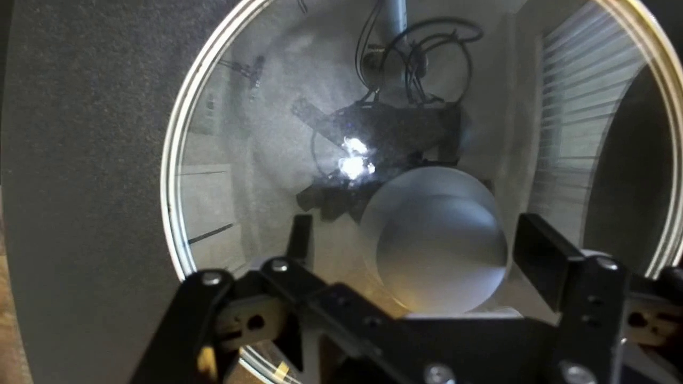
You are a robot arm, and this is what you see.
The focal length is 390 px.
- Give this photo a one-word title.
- Reflections
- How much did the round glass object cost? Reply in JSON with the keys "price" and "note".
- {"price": null, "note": "The price can't be told from the photo."}
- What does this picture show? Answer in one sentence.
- A black gripper is held over a round, shiny glass object with a metal rim, which reflects a bright light and some cables, on a dark grey surface.
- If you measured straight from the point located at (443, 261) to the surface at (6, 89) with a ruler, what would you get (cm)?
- 22.9 cm
